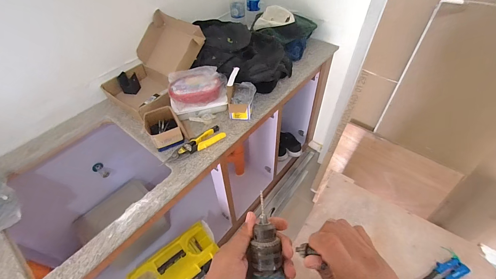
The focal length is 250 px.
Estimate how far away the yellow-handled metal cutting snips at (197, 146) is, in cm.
84.9
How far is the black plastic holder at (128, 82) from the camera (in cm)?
105.6
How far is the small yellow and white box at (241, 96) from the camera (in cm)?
92.0
